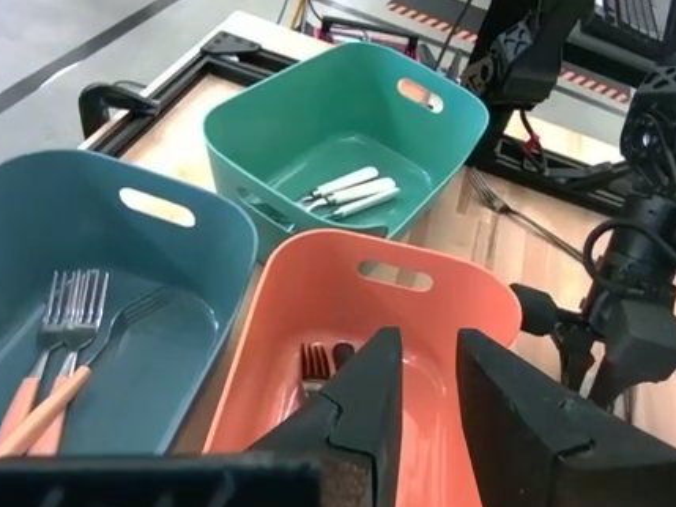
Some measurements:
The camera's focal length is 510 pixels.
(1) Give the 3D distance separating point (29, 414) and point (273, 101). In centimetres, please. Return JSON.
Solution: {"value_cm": 33.4}
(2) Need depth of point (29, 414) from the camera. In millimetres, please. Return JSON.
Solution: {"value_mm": 352}
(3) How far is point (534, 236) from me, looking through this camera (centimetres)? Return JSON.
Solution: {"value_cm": 59.8}
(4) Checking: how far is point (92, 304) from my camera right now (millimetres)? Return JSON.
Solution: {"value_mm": 428}
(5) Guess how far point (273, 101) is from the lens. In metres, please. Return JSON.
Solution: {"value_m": 0.514}
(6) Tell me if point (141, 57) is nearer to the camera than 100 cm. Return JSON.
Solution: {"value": false}
